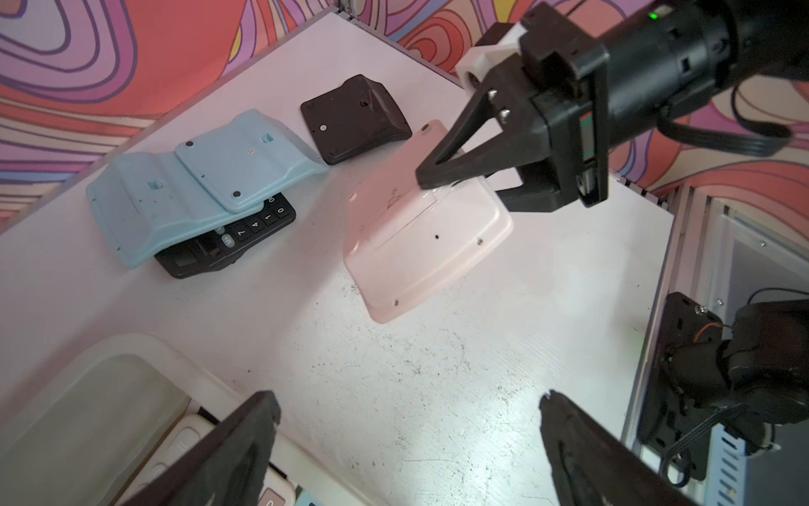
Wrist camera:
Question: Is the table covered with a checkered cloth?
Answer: No, the tabletop is a bare, pale surface.

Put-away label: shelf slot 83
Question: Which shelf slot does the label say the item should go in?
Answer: It should go in shelf slot 83.

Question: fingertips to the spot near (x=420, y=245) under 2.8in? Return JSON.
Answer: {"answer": false}

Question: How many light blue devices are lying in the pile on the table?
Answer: Two

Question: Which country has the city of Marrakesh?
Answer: Morocco

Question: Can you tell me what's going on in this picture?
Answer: A black robot gripper is holding a pale pink device above a white table, with light blue and black calculator-like devices lying nearby, a pale bin in the corner and a colorful swirly pattern behind.

